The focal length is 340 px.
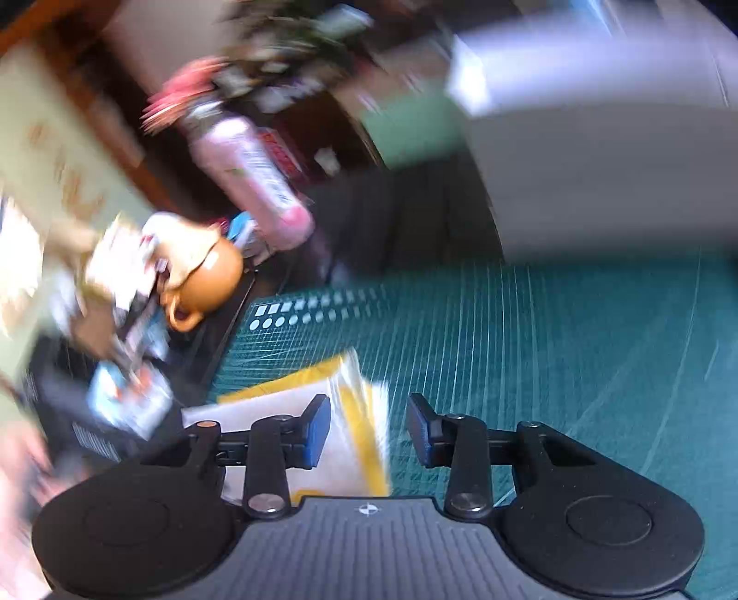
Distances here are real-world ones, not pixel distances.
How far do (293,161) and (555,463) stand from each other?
2284mm

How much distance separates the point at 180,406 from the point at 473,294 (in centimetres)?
33.0

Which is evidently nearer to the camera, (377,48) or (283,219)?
(283,219)

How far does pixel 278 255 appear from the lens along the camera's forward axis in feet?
1.420

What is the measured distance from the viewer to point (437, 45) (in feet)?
4.299

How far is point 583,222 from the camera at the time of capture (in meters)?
0.180

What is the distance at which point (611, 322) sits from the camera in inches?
6.96

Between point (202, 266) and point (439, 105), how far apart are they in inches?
54.59

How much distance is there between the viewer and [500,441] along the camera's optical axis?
0.087 m

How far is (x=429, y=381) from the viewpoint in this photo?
0.721 feet

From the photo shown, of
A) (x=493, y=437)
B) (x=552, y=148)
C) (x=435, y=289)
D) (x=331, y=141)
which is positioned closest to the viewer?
(x=493, y=437)

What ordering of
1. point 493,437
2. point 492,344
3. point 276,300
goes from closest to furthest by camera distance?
point 493,437
point 492,344
point 276,300

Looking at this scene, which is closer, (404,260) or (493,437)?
(493,437)

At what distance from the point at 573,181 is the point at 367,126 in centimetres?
144.7

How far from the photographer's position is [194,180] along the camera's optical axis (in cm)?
212.7

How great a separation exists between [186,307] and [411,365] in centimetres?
29.4

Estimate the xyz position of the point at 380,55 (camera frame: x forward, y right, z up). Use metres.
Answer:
(1.435, 0.059, 1.428)

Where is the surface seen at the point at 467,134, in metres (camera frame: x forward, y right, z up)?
(0.161, 0.053, 0.102)

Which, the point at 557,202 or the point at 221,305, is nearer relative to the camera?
the point at 557,202

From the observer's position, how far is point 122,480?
0.168 ft

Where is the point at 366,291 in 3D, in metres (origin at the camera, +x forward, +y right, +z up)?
(0.307, -0.003, 0.028)

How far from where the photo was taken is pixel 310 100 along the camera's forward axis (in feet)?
5.286

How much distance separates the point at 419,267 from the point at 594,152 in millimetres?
178
